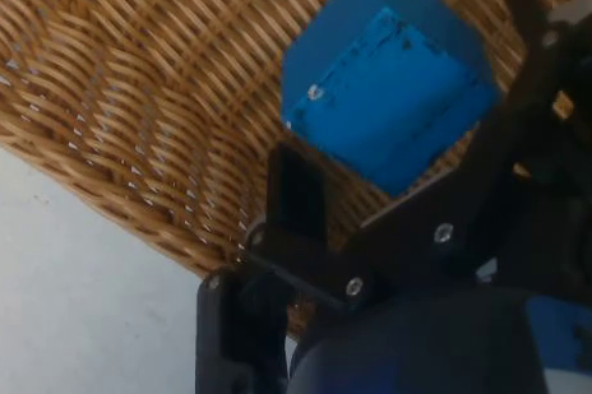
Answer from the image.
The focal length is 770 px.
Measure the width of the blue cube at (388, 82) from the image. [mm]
64 mm wide.
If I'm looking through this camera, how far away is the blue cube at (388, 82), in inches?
9.3 in, roughly.
